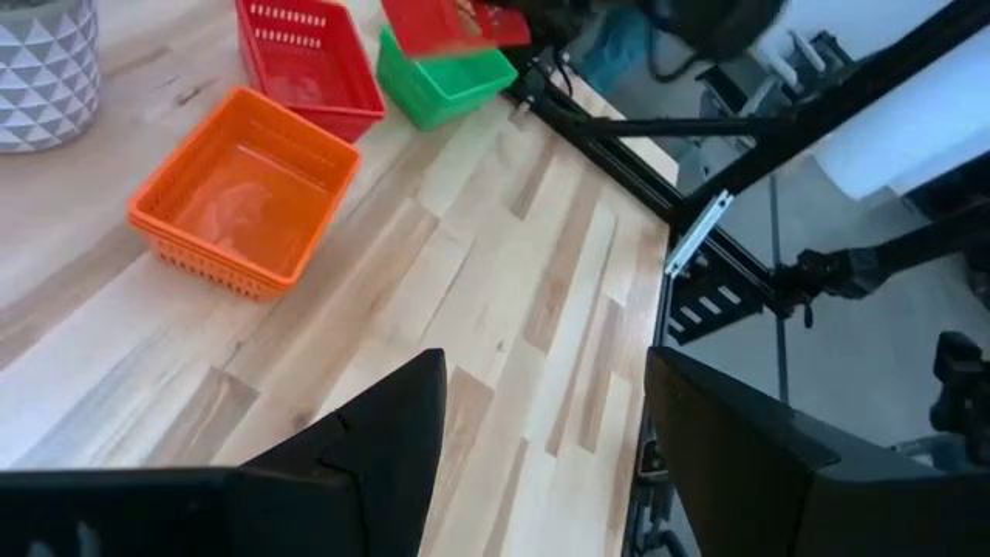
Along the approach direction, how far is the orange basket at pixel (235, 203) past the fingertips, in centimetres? The approach depth from the fingertips to the orange basket at pixel (235, 203) is about 33.7 cm.
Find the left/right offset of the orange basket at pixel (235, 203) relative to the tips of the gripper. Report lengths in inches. The left/right displacement of the orange basket at pixel (235, 203) relative to the tool tip is 9.5 in left.
